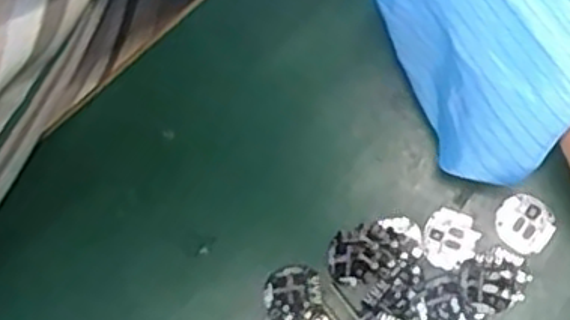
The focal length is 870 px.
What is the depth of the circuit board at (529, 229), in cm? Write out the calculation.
Edge pixels: (499, 206), (549, 242)
Actual span ≈ 2.6 cm
Span in pixels = √((549 - 499)² + (242 - 206)²) = 62 px
Depth = focal length · actual span / span in pixels = 870 · 2.6 / 62 = 36.5 cm
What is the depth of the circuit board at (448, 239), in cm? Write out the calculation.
Edge pixels: (447, 208), (447, 271)
Actual span ≈ 2.6 cm
Span in pixels = 271 - 208 = 63 px
Depth = focal length · actual span / span in pixels = 870 · 2.6 / 63 = 35.9 cm
